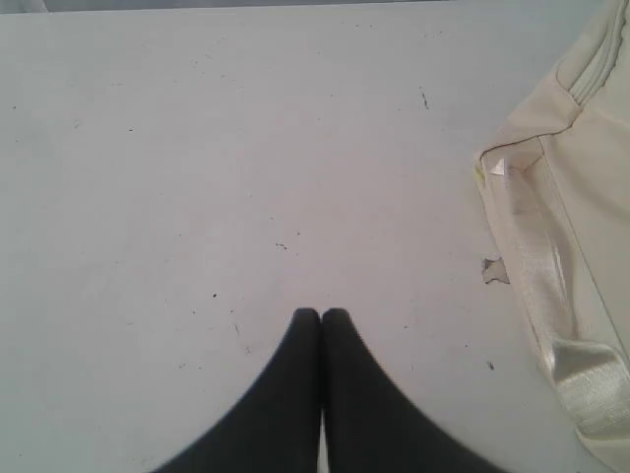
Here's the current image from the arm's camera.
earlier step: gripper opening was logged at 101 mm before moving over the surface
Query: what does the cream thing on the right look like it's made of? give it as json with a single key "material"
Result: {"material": "fabric"}
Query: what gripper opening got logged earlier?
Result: the gripper opening was logged at 101 mm.
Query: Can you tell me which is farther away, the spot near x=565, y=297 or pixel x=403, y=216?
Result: Pixel x=403, y=216 is the farther one.
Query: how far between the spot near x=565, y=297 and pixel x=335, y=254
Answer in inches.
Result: I'd say 5.3 in.
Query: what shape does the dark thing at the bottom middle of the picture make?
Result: a triangle pointing up
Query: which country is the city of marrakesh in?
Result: morocco
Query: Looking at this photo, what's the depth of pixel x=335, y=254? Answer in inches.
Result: I'd say 12.6 in.
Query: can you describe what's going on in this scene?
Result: the camera is looking at a pale, mostly empty surface with scattered dark marks and scuffs. a cream-colored item with folds and seams comes in from the right edge, and the dark tips of the gripper poke up from the bottom middle.
